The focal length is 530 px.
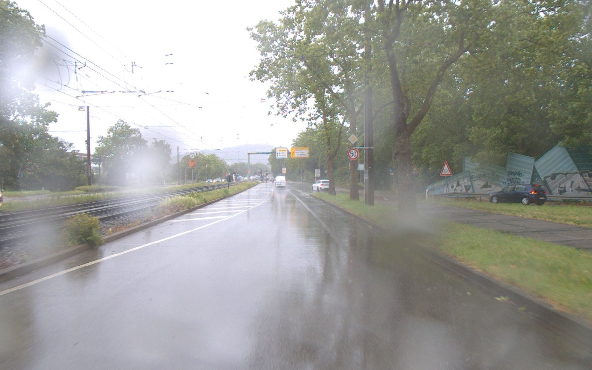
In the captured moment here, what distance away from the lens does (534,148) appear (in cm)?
5151

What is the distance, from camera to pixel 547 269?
303 inches

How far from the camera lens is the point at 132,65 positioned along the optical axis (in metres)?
27.3

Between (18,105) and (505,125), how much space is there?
137ft

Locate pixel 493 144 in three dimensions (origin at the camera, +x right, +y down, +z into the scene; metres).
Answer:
(16.05, -3.14, 42.93)

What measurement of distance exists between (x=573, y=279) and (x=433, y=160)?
4409cm

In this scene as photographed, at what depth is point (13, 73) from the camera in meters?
43.1

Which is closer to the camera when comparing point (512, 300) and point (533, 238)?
point (512, 300)

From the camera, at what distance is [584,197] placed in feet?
121

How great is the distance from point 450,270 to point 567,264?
1.88 metres

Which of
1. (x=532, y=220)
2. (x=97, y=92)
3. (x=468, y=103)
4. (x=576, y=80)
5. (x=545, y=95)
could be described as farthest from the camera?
(x=468, y=103)

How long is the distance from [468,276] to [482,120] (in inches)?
1520

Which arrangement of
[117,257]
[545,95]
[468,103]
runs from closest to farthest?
[117,257], [545,95], [468,103]

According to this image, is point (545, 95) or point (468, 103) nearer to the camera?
point (545, 95)

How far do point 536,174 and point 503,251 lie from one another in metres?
35.4

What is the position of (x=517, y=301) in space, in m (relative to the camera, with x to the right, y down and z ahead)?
(2.86, 1.42, 6.83)

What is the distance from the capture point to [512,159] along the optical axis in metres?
43.7

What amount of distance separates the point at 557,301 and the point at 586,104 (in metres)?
33.1

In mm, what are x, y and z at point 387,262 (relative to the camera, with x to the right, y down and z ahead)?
(4761, 3835, 27679)

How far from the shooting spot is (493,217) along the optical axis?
70.0 ft

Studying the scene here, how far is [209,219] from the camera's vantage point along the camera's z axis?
63.3 feet

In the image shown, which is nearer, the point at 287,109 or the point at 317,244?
the point at 317,244

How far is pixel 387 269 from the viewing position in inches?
1087
